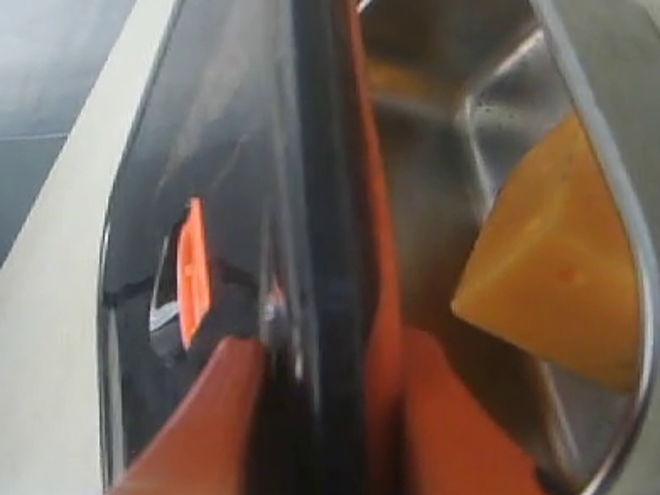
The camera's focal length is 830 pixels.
the cheese near (562,252) left or right of hand: right
